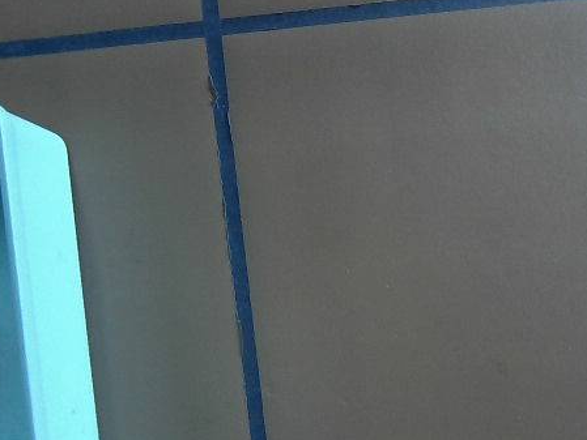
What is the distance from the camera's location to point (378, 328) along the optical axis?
386mm

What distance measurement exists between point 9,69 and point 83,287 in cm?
14.3

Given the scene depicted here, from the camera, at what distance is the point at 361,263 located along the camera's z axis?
384 mm

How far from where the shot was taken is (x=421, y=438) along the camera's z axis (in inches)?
15.35

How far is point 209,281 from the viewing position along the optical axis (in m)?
0.385

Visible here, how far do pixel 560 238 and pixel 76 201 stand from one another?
1.007 ft

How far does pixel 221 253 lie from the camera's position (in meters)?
0.384

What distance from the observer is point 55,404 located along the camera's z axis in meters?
0.337

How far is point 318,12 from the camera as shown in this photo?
1.227 feet

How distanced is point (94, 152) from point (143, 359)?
0.441 feet

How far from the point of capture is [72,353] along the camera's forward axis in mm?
369

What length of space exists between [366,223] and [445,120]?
82 millimetres

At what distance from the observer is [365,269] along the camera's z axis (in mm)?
384

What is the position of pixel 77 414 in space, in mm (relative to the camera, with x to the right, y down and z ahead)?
(-127, 115, 366)

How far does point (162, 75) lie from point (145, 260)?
0.383 feet

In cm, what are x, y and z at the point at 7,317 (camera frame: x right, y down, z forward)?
(-17.8, 6.1, 38.5)

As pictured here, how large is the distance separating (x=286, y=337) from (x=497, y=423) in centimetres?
14.7

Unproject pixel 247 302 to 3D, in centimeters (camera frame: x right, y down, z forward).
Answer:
(-2.9, 5.2, 38.6)
